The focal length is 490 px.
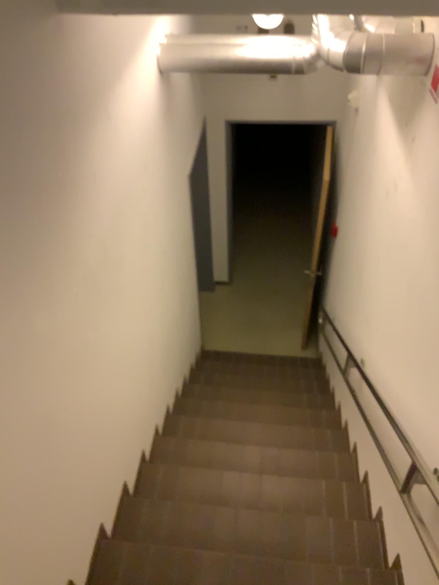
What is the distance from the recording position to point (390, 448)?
198 centimetres

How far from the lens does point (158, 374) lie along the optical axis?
292cm

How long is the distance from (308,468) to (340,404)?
31.1 inches

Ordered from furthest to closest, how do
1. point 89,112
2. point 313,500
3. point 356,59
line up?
point 313,500 > point 356,59 > point 89,112

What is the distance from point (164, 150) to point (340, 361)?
189 centimetres

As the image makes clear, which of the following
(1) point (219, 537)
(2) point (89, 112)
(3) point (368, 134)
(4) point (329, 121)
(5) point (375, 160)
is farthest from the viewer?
(4) point (329, 121)

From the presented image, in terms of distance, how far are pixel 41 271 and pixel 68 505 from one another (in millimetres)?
821

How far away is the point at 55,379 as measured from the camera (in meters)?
1.49

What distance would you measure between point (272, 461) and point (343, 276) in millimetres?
1610

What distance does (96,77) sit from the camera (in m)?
1.71

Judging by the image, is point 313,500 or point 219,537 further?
point 313,500

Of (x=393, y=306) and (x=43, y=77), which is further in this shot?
(x=393, y=306)

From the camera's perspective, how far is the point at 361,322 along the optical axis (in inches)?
113

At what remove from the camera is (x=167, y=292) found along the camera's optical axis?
9.88 feet

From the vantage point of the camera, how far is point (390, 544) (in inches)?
77.4

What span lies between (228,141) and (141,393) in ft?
9.80

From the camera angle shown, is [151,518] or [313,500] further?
[313,500]

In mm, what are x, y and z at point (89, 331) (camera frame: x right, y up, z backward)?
(-467, -163, -1778)

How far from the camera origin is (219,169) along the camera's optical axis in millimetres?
4738

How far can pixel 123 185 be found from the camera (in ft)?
6.91

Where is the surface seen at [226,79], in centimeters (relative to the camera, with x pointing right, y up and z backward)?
(7, 177, -422)

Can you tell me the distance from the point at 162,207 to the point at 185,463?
1.44 meters

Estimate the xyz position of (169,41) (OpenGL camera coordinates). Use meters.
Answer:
(-0.27, 1.36, -2.73)
